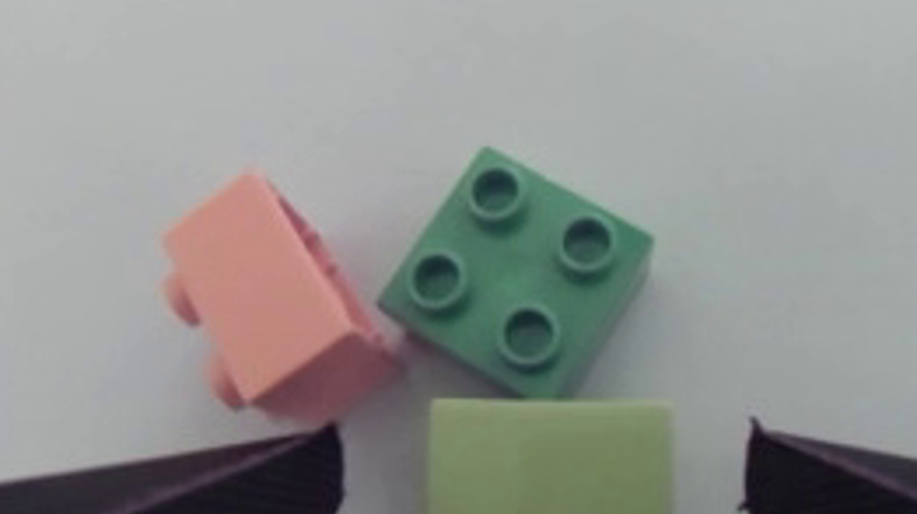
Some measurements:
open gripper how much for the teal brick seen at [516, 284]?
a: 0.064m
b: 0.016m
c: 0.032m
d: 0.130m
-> c
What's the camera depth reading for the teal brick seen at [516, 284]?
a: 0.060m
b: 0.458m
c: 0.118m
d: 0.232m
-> c
